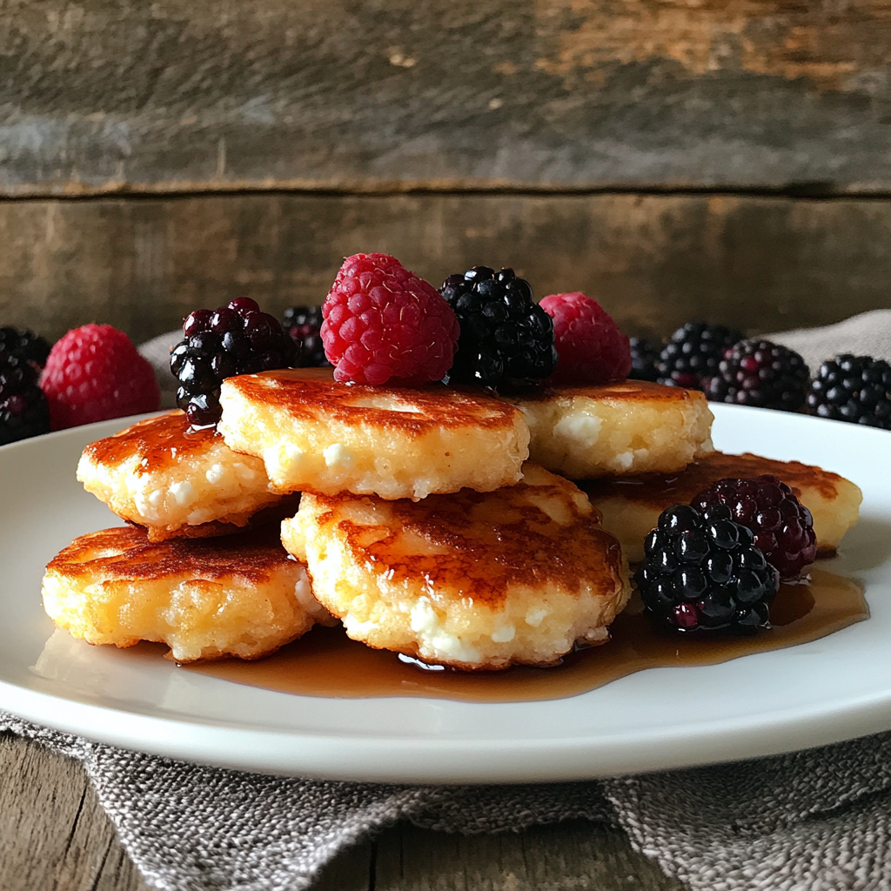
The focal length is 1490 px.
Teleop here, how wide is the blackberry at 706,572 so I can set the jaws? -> 2.2 centimeters.
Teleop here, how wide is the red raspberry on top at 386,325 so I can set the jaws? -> 2.5 centimeters.
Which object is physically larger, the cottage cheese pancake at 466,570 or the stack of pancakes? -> The stack of pancakes.
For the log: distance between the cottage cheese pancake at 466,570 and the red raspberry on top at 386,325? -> 5.3 centimeters.
